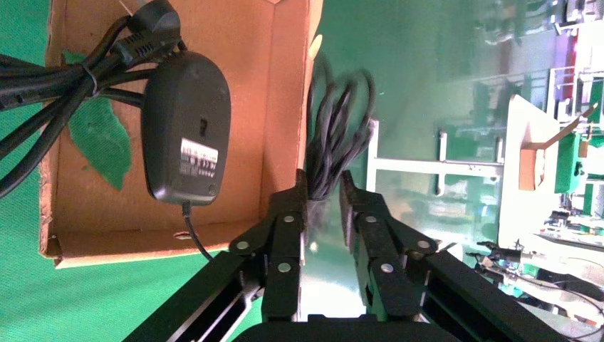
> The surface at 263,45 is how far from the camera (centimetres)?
Looks like 32.7 centimetres.
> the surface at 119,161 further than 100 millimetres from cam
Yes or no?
Yes.
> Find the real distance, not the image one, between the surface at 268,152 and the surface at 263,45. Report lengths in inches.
Approximately 4.5 inches.
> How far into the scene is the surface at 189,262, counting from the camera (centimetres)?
It's about 28.8 centimetres away.
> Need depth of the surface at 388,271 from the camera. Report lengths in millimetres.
Maybe 85 millimetres.
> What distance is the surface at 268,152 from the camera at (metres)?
Around 0.335 metres.
